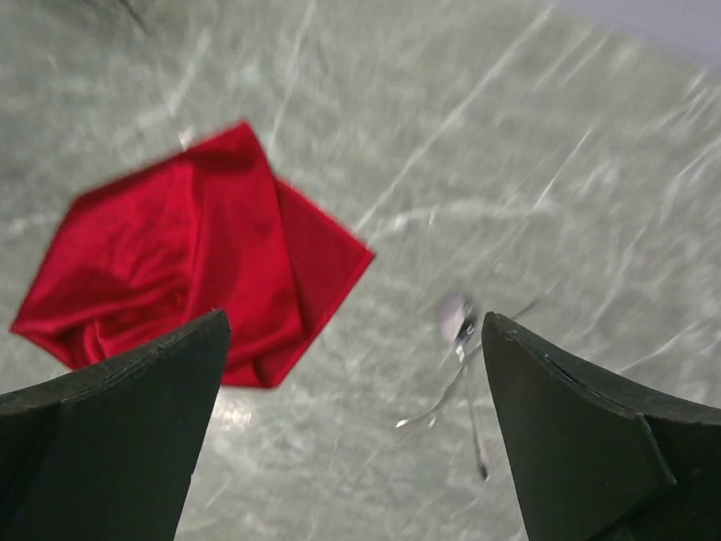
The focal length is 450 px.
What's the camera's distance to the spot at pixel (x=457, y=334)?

15.6 inches

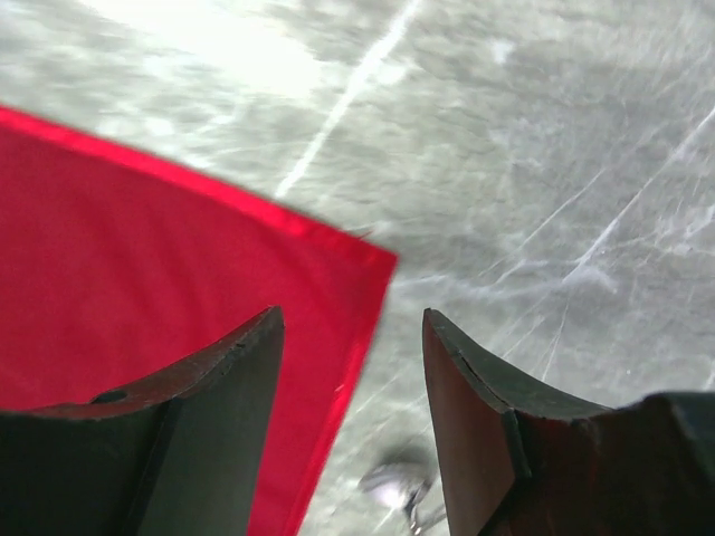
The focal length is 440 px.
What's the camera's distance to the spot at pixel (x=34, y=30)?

6.6 inches

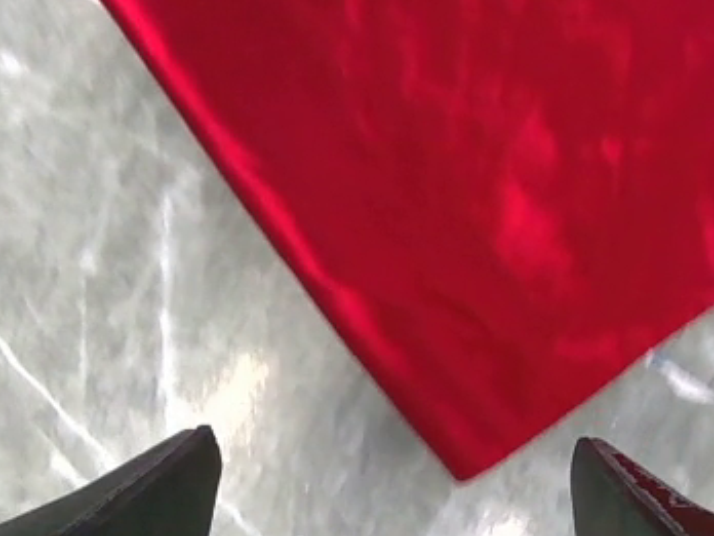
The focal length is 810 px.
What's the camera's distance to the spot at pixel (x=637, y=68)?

11.8 inches

